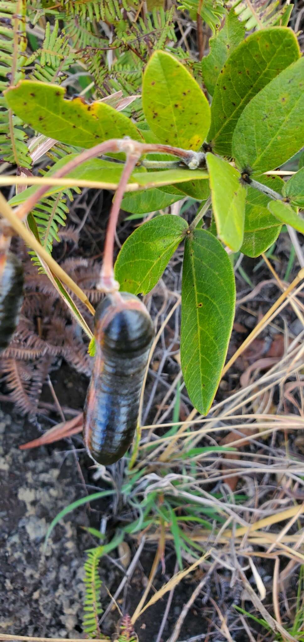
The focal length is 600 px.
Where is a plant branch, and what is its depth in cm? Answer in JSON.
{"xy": [107, 149], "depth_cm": 15.1}
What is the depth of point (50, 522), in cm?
38.0
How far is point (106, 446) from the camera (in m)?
0.192
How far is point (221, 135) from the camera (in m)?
0.223
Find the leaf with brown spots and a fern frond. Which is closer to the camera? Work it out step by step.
Leaf with brown spots: pixel (68, 115), depth ≈ 17.2 cm
Fern frond: pixel (53, 208), depth ≈ 26.4 cm
Comparison: 17.2 < 26.4
Closer: leaf with brown spots
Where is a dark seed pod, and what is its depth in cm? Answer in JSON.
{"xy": [117, 377], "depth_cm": 17.0}
